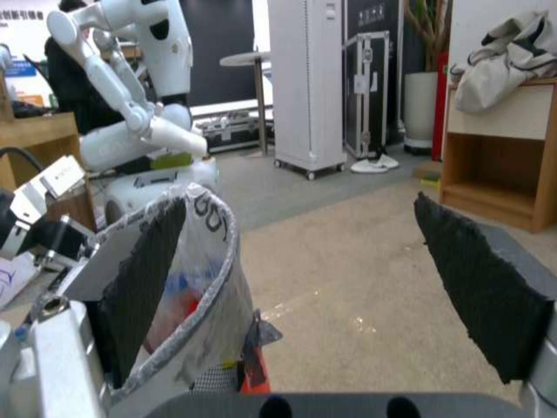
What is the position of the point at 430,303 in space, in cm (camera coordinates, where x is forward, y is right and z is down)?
(82.1, 44.0, 20.4)

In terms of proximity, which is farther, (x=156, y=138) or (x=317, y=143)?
(x=317, y=143)

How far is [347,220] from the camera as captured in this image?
1.355 metres

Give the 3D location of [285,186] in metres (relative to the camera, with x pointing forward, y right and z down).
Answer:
(1.916, 0.039, -0.124)

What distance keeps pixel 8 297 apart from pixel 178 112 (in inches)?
33.45

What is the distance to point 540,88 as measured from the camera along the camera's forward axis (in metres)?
1.013

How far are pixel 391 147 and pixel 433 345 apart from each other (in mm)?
2022

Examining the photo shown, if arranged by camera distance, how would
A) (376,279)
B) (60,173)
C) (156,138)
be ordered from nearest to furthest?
1. (60,173)
2. (376,279)
3. (156,138)

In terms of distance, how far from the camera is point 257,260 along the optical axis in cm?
112.0

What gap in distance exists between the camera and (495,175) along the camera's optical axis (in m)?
1.401

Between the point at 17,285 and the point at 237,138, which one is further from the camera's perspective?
the point at 237,138

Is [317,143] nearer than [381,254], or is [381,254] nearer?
[381,254]

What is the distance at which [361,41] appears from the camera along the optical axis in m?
2.132

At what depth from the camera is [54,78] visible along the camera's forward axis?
227.5 cm

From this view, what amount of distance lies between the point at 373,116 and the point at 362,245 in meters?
1.311

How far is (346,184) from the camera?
1.809 m

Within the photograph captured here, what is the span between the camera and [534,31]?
1.053 metres

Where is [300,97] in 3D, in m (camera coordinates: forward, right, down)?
(1.942, 0.143, -0.581)

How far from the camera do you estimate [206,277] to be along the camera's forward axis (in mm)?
383

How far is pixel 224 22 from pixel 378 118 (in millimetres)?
3882

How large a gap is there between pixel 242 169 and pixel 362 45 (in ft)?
3.957

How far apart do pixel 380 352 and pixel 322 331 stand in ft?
0.498

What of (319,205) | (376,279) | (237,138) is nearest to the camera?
(376,279)
